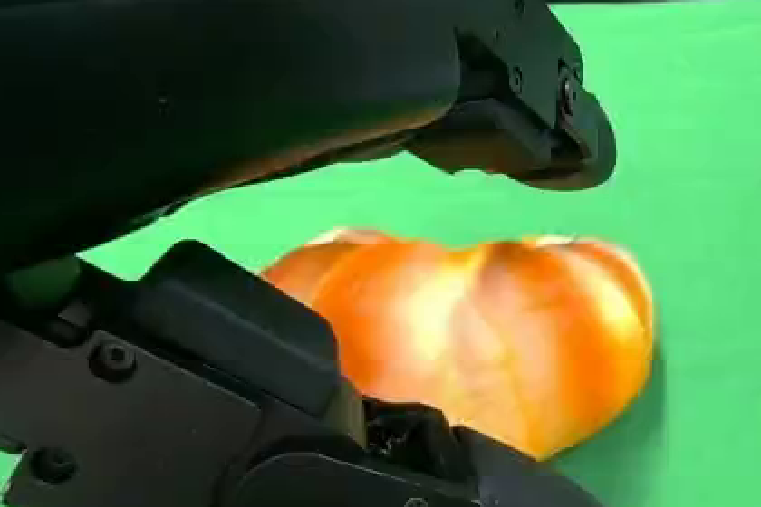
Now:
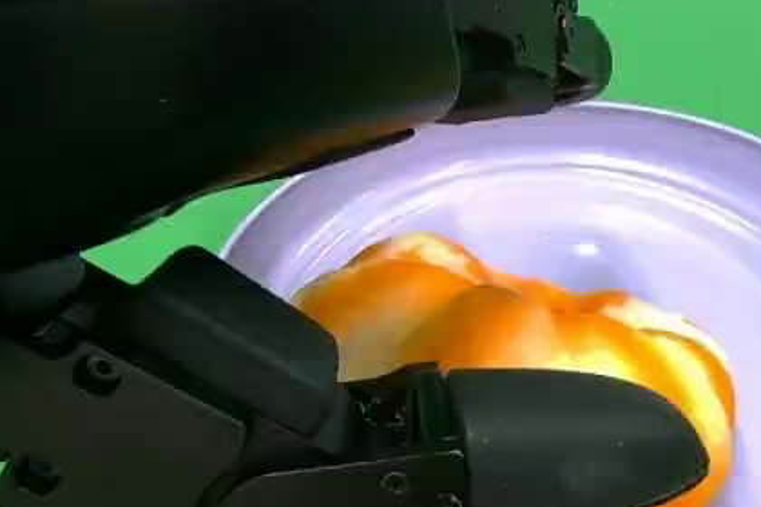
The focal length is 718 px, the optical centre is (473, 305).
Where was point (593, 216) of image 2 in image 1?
out of view
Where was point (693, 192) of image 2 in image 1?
out of view
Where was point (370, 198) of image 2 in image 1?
out of view
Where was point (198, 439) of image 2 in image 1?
on the gripper
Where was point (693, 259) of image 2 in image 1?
out of view
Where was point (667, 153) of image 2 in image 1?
out of view
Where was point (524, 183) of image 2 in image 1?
out of view
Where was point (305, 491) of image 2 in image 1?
on the gripper
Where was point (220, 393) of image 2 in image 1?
on the gripper
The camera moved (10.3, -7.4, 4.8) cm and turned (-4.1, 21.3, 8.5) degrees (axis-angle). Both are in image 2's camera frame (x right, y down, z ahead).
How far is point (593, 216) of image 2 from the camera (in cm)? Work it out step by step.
Match in image 1: out of view, so can't triangulate
Depth by eye ≈ 24.7 cm
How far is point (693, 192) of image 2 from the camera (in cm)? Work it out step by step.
Match in image 1: out of view, so can't triangulate
Depth by eye ≈ 24.4 cm
